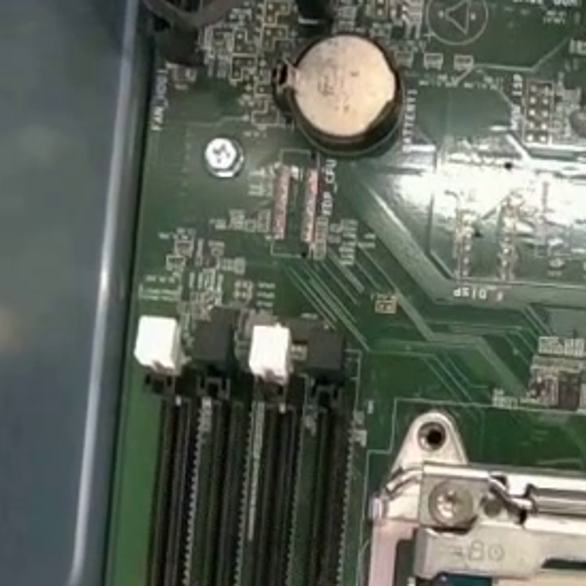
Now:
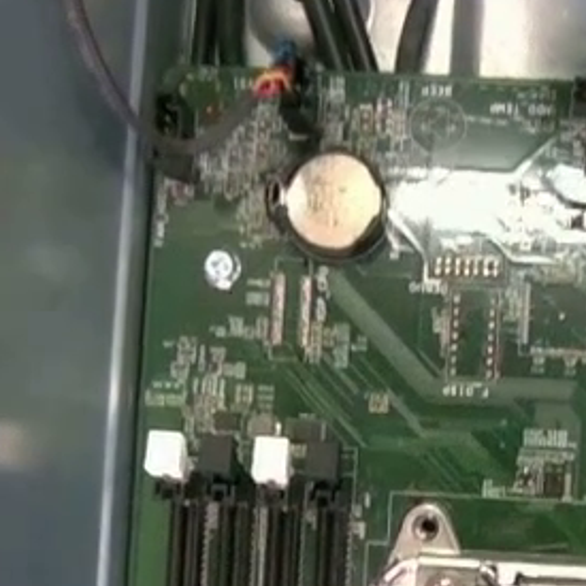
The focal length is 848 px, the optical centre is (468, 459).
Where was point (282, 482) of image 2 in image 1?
[281, 376]
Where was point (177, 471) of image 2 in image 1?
[169, 361]
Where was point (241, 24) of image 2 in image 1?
out of view
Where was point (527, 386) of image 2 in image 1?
[543, 291]
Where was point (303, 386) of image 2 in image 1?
[306, 284]
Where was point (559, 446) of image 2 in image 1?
[575, 355]
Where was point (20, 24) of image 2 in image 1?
out of view
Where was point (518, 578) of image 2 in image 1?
[529, 490]
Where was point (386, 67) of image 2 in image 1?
out of view
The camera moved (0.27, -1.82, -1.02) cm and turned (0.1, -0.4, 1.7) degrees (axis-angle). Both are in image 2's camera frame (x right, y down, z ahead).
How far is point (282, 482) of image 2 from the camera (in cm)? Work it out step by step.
Same point in image 1: (281, 376)
Lens distortion: small
Without the rotation = (281, 376) rotated by (-0.1, 0.4, -1.7) degrees = (285, 383)
Shift in y = 383 − 482 = -99 px
Pixels from centre = 383 − 459 = -76 px
Depth = (focal length × move down − pixels from centre × move ahead) / shift = (848 × (-1.82) − (-76) × (-1.02)) / (-99) = (-1543.36 − 77.52) / (-99) = -1620.88 / (-99) = 16.4 cm
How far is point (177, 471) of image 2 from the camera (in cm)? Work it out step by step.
Same point in image 1: (169, 361)
Lens distortion: small
Without the rotation = (169, 361) rotated by (-0.1, 0.4, -1.7) degrees = (173, 372)
Shift in y = 372 − 471 = -99 px
Pixels from centre = 372 − 459 = -87 px
Depth = (focal length × move down − pixels from centre × move ahead) / shift = (848 × (-1.82) − (-87) × (-1.02)) / (-99) = (-1543.36 − 88.74) / (-99) = -1632.1 / (-99) = 16.5 cm
